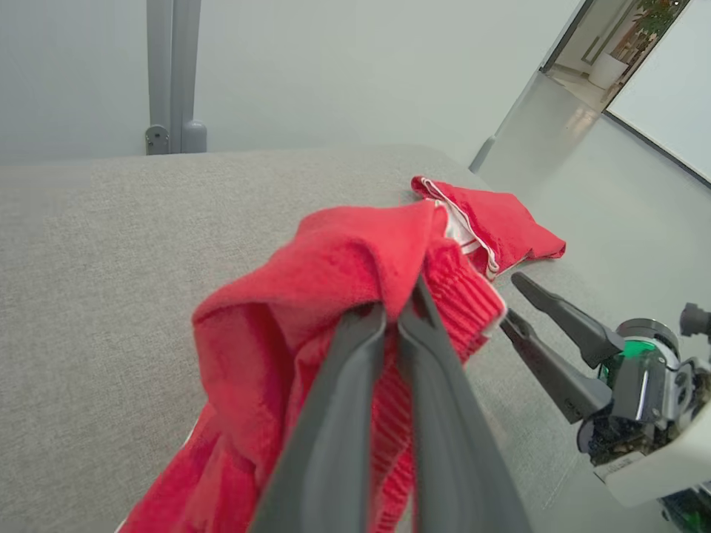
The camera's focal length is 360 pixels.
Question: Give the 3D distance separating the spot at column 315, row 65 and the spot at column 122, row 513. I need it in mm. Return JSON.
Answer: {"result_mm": 748}

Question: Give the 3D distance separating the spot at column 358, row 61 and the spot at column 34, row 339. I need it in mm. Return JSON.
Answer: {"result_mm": 743}

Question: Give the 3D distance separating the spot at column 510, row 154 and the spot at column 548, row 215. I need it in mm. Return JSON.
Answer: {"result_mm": 510}

